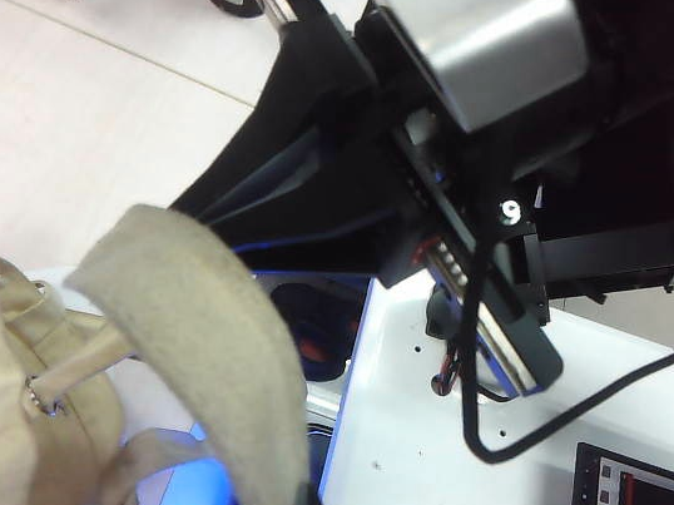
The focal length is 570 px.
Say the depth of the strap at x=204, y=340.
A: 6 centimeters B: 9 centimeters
B
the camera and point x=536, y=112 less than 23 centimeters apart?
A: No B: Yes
B
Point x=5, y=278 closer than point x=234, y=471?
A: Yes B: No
B
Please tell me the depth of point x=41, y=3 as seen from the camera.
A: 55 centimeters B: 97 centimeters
A
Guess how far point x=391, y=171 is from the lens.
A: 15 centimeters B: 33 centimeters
A
